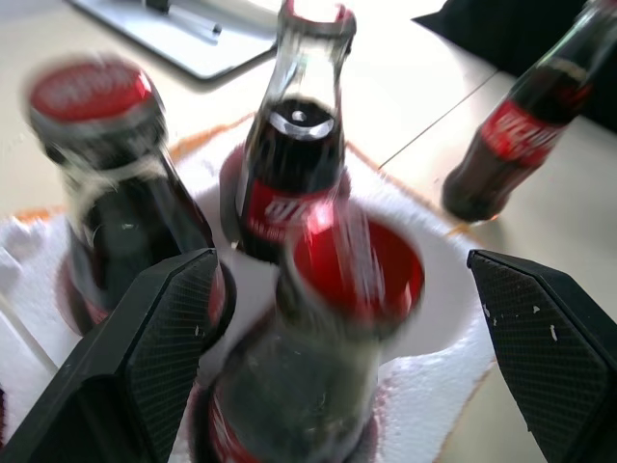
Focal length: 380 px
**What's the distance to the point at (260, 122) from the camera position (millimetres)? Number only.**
166

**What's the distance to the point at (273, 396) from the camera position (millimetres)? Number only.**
104

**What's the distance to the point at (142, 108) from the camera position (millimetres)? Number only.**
99

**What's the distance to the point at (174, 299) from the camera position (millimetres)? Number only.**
76

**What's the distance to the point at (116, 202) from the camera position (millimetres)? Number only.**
113

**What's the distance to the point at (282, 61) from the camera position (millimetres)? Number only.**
148

